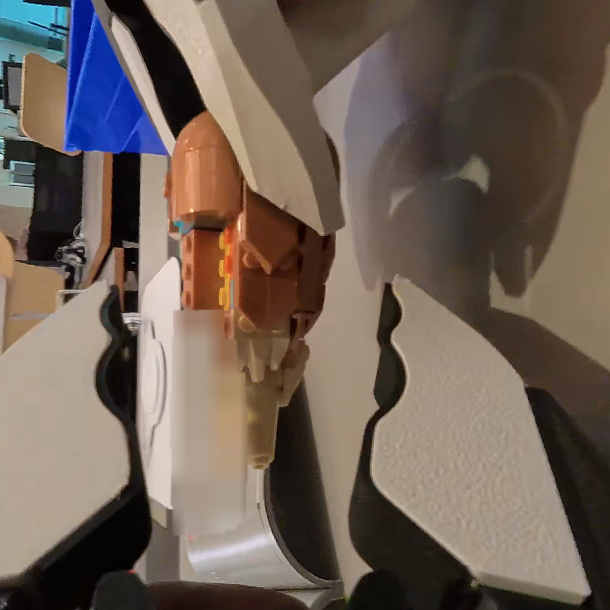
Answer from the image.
**Question:** Now find how far the spot at [391, 77] is from the spot at [209, 219].
a: 5.4 cm
b: 11.2 cm
c: 7.7 cm
**Answer:** b

**Question:** How much distance lies between the spot at [215, 575] and the spot at [101, 461], point to point?
a: 23.5 cm
b: 10.7 cm
**Answer:** a

**Question:** Estimate depth: the spot at [391, 77].
a: 71.5 cm
b: 37.9 cm
c: 20.1 cm
**Answer:** c

**Question:** Of the two, the spot at [464, 9] and the spot at [383, 71], which is closest to the camera?
a: the spot at [464, 9]
b: the spot at [383, 71]
**Answer:** a

**Question:** Which is closest to the camera between the spot at [101, 461] and the spot at [215, 575]?
a: the spot at [101, 461]
b: the spot at [215, 575]
**Answer:** a

